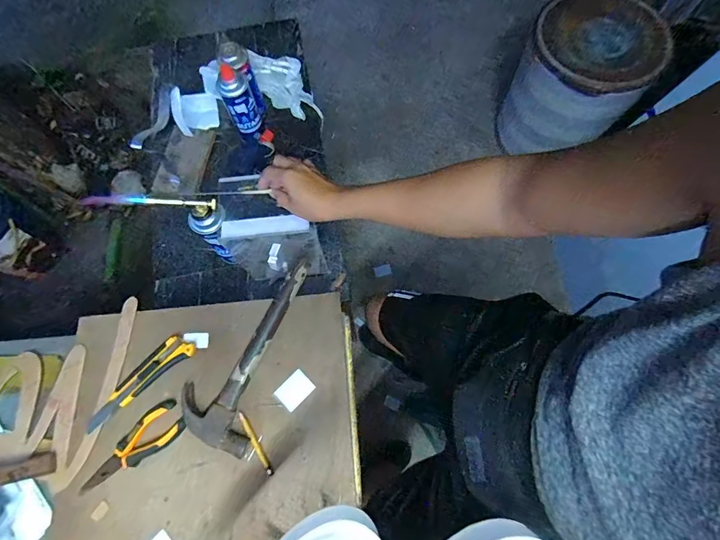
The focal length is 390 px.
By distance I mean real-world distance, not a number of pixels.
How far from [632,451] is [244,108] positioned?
2.811 ft

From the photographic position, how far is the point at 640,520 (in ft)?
1.021

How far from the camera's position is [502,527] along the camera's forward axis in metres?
0.387

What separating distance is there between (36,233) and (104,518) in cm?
108.7

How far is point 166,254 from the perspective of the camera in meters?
0.853

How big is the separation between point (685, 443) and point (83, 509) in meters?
0.696

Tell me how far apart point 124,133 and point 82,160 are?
24.0 centimetres

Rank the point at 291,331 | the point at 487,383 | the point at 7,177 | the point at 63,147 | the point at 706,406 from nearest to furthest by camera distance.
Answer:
the point at 706,406
the point at 487,383
the point at 291,331
the point at 7,177
the point at 63,147

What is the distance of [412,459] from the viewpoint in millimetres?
1170

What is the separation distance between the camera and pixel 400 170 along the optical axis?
67.41 inches

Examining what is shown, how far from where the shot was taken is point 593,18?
105.7 centimetres

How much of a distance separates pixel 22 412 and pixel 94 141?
1.243 meters

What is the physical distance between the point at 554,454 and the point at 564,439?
19 mm

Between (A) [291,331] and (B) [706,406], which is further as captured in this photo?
(A) [291,331]

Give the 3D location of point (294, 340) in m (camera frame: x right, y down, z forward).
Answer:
(-0.101, 0.108, 0.596)

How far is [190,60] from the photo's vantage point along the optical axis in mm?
1028

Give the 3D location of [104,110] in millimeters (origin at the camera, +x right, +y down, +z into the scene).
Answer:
(-1019, -633, 1550)

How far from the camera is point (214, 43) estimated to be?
105.3 centimetres

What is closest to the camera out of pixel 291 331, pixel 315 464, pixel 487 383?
pixel 487 383

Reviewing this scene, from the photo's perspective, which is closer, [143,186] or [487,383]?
[487,383]

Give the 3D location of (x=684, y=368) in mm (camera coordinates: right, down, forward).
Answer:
(223, 68, 267)

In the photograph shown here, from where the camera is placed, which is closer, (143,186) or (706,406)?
(706,406)

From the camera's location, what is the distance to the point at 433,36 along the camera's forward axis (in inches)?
56.39
